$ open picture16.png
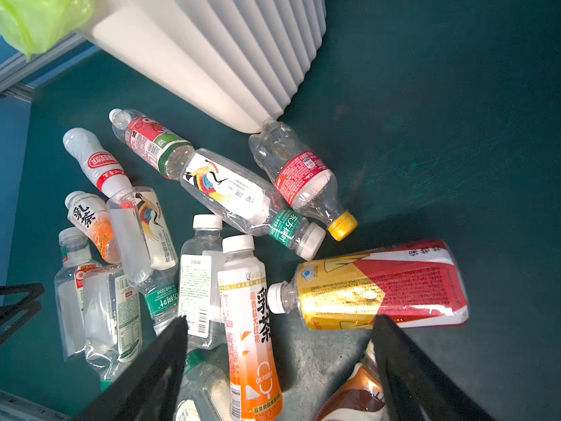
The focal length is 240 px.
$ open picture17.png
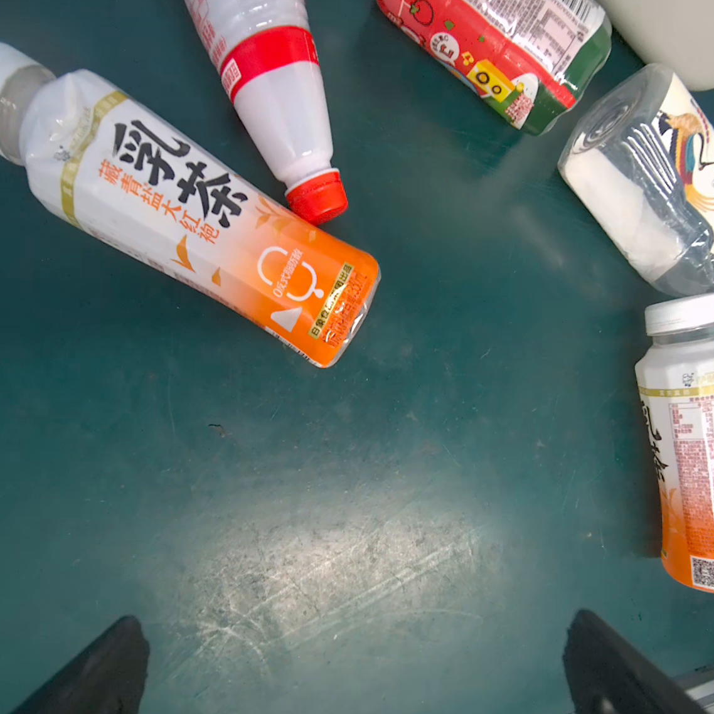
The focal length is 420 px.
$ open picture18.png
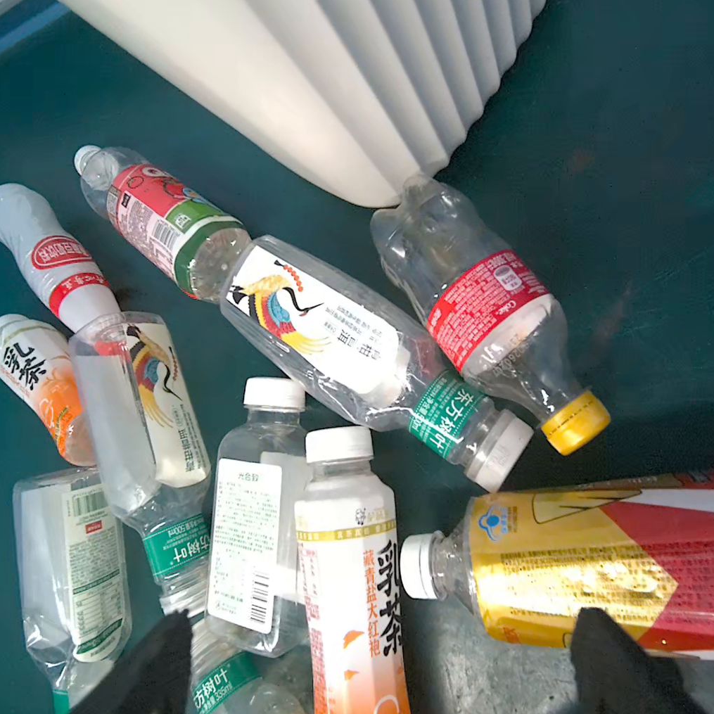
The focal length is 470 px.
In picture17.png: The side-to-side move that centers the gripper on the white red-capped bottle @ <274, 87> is 1.3 in left.
